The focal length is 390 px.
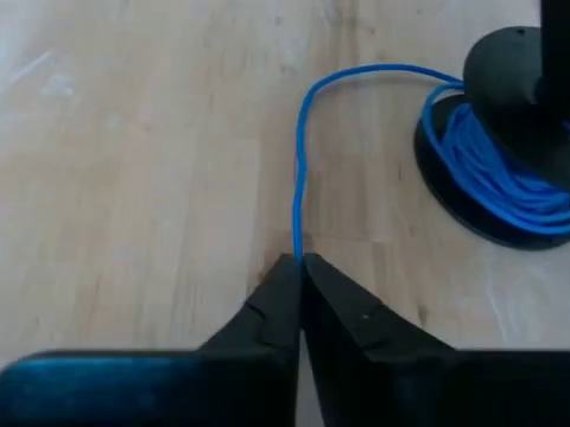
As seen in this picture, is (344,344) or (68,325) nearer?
(344,344)

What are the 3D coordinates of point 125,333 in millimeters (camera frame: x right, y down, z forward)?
(-41, 31, 94)

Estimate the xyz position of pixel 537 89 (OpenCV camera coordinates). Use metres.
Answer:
(0.069, -0.034, 0.108)

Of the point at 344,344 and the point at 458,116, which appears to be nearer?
the point at 344,344

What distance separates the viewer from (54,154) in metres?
0.11

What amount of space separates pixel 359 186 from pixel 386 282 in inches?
1.29

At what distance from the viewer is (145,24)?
5.64 inches

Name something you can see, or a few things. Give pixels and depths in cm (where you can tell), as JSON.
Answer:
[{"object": "blue cord", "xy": [298, 166]}, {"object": "black spool", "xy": [515, 132], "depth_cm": 10.2}]

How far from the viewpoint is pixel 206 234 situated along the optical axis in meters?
0.11

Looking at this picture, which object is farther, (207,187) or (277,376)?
(207,187)

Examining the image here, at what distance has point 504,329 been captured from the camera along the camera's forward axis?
0.374 ft

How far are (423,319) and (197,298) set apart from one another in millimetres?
64

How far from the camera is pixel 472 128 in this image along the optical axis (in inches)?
4.95

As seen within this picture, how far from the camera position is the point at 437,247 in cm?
12.2

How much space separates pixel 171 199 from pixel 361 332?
2.84 inches

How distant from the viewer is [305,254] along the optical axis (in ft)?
0.34

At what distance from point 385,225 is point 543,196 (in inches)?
1.81

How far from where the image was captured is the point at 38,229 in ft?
0.33
